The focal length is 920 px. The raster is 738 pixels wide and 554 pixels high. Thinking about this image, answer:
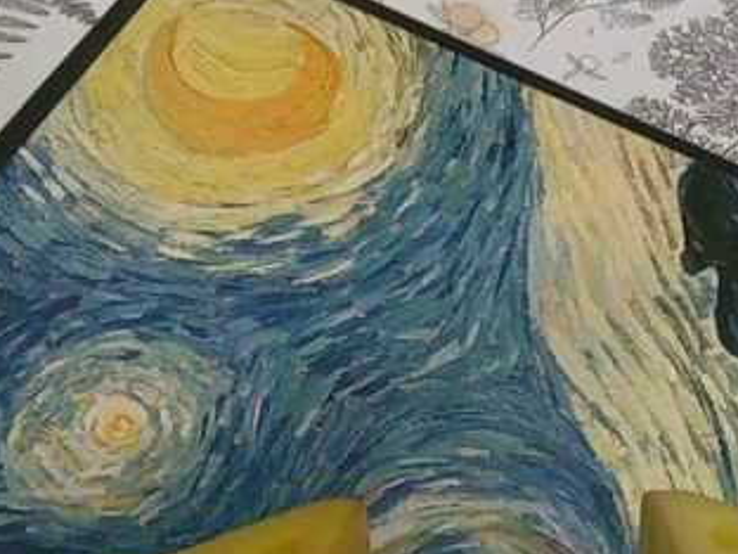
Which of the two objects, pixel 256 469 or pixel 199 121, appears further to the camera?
pixel 199 121

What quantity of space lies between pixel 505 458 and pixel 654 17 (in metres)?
0.195

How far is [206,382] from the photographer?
0.362 feet

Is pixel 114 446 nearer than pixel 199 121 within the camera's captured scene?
Yes

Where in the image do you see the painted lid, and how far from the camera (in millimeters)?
[318,301], 117 millimeters

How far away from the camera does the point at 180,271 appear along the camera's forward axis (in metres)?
0.117

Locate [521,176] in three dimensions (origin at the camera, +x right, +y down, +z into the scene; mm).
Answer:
(21, -14, 126)

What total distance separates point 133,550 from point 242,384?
21mm

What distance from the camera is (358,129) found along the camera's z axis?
5.02 inches

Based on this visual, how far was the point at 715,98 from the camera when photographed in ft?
0.821

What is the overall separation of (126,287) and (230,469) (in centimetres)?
2.6

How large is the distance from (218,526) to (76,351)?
26 millimetres

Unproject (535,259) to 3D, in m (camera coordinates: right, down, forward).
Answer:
(0.022, -0.002, 0.120)

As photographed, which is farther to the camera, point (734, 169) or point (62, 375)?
point (734, 169)

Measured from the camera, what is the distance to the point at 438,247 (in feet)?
0.397

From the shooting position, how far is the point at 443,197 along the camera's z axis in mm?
124

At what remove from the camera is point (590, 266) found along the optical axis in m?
0.120

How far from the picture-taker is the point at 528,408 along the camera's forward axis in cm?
11.0
